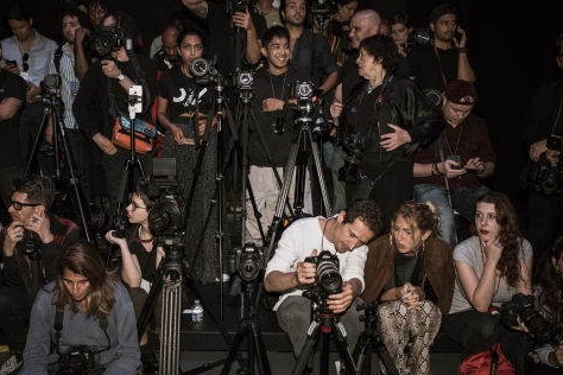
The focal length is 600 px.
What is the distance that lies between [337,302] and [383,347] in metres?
0.52

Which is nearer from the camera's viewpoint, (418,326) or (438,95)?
(418,326)

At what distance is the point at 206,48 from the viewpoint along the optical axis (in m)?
5.82

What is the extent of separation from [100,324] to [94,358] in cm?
19

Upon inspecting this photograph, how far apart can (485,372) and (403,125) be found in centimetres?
165

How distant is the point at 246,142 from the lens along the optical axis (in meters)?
4.10

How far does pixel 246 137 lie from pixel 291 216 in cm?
70

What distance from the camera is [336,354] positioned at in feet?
13.5

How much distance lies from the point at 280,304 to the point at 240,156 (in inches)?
51.0

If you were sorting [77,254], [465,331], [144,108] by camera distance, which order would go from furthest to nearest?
[144,108] → [465,331] → [77,254]

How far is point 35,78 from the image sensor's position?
5458 millimetres

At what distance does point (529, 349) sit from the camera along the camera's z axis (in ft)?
11.8

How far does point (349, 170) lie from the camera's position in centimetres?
401

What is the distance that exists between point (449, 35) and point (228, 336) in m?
3.38

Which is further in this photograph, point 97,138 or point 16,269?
point 97,138

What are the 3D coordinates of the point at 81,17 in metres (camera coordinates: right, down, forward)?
(-1.81, -1.54, 5.29)

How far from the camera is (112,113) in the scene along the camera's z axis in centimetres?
467

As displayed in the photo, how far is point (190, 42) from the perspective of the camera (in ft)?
15.4

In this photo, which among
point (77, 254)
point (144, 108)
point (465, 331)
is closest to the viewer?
point (77, 254)

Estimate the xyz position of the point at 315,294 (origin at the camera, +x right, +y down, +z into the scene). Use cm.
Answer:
(16, 51, 286)

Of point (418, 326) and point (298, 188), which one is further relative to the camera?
point (298, 188)

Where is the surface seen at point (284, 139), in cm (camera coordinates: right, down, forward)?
(2, -37, 464)

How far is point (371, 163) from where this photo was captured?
167 inches
